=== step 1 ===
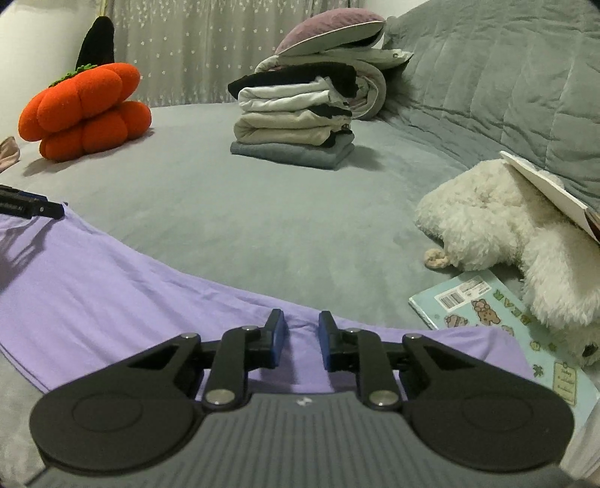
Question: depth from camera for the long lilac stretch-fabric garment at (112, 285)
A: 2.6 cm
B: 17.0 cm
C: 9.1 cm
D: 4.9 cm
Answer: B

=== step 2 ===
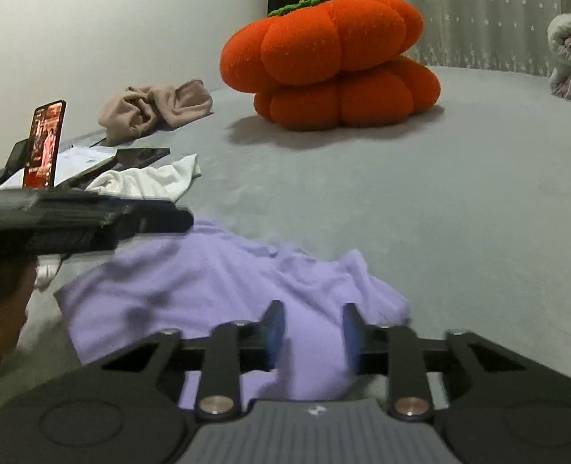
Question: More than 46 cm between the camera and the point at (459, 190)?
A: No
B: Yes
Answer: A

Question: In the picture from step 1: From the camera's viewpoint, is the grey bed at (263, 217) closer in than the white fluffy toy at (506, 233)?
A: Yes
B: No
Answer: B

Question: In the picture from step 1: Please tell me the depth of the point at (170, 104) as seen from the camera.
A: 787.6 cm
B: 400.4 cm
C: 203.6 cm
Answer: C

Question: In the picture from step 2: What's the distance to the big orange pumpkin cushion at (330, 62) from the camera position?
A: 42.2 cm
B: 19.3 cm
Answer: A

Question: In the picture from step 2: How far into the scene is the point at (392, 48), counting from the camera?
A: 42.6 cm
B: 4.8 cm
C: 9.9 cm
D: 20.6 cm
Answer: A

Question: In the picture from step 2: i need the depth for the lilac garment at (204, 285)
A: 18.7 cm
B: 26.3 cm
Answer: A

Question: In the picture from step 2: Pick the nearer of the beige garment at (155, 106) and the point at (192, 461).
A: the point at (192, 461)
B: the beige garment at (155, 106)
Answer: A

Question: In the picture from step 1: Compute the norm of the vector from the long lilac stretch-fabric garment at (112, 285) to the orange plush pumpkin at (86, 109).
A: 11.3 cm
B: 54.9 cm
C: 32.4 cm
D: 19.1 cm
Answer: B

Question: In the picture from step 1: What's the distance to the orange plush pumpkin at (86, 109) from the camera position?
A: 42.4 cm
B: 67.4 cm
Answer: A

